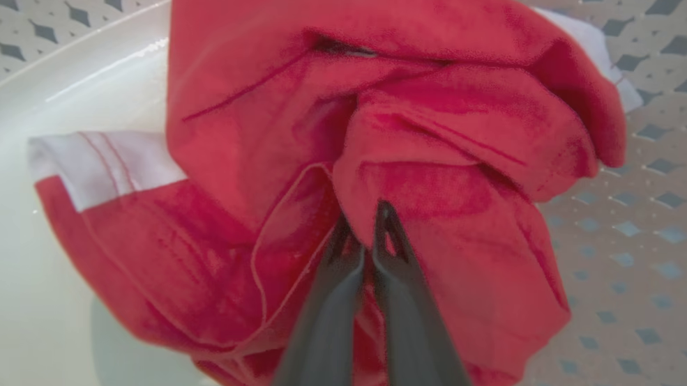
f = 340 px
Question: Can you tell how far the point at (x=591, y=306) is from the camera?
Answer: 4.5 in

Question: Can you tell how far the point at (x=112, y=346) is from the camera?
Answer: 6.2 in

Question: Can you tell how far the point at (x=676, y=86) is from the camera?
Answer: 3.3 in

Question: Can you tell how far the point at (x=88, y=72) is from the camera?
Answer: 5.6 in

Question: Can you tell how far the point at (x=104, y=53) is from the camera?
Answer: 5.5 in

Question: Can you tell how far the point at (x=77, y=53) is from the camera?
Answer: 5.4 in

